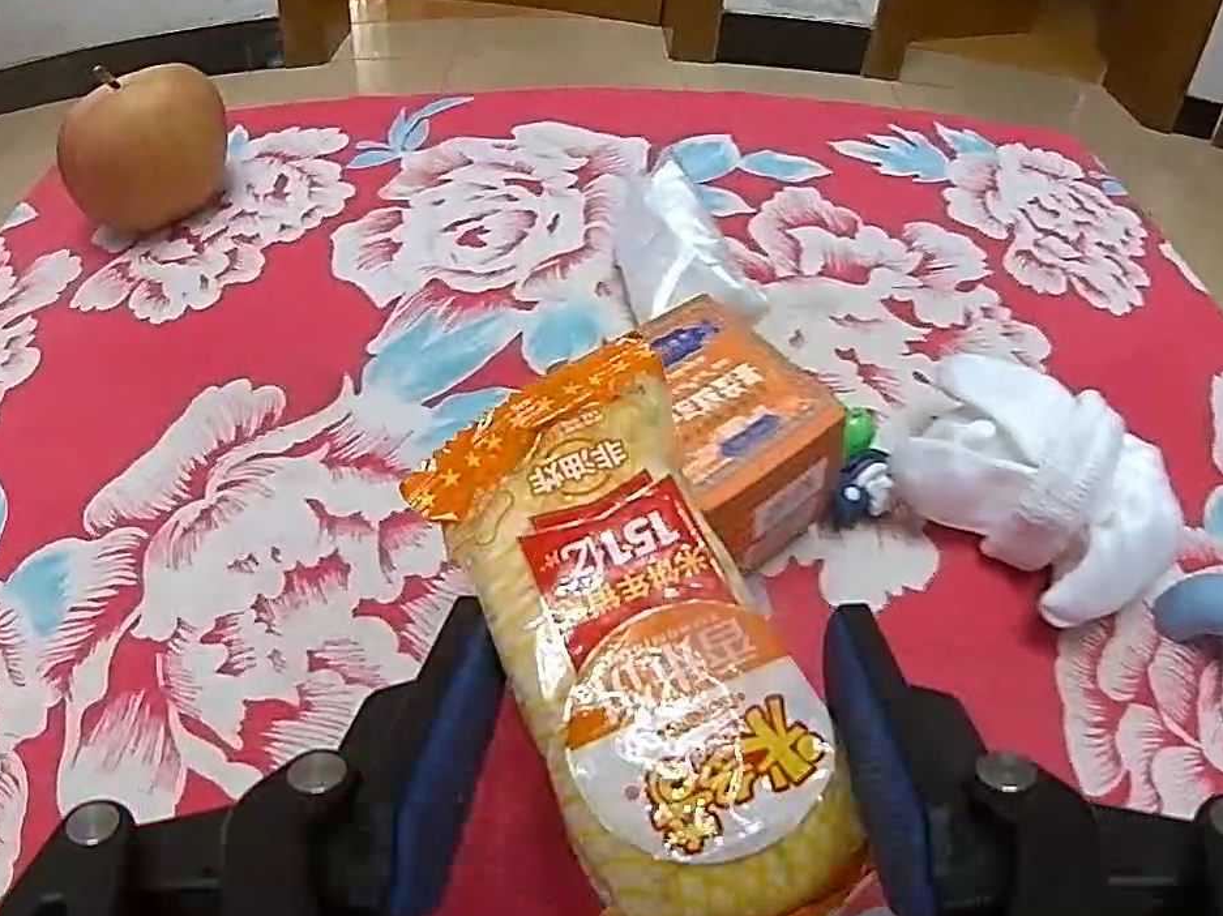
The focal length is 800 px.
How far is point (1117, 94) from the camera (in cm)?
200.2
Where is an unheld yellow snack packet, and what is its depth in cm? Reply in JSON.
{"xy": [685, 743], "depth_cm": 9.4}
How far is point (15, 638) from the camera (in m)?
0.15
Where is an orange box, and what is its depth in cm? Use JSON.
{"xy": [758, 429], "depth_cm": 16.3}
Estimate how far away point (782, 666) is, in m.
0.10
